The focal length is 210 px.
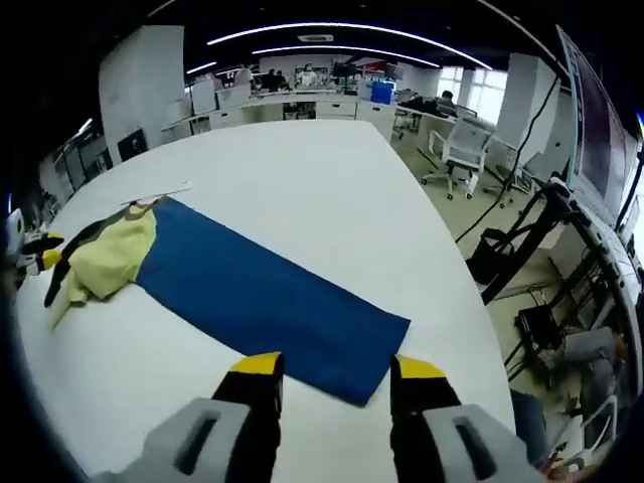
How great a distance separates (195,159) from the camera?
18.91 inches

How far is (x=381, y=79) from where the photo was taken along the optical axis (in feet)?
12.118

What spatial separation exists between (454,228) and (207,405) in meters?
1.821

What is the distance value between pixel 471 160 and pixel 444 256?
2035mm

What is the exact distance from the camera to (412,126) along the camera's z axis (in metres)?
3.960

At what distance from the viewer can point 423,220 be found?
28.9cm

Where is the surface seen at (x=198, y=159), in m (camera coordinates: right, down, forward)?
(-0.386, -0.286, 0.474)

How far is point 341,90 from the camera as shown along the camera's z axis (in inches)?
160.94

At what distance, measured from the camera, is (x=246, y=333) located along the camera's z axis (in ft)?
0.543

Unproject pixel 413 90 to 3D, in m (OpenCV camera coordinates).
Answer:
(2.015, -4.234, 3.794)

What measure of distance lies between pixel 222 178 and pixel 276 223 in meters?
0.216

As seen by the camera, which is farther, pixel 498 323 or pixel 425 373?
pixel 498 323

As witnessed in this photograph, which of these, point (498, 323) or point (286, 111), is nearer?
point (498, 323)

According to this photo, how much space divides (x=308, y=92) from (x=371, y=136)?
4.587 meters

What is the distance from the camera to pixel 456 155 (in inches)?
61.43

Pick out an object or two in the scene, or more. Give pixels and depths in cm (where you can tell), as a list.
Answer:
- template (272, 291): 19.7 cm
- garment (105, 258)
- seated person (589, 352)

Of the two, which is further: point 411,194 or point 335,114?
point 335,114

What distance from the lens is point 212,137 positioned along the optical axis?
0.657m
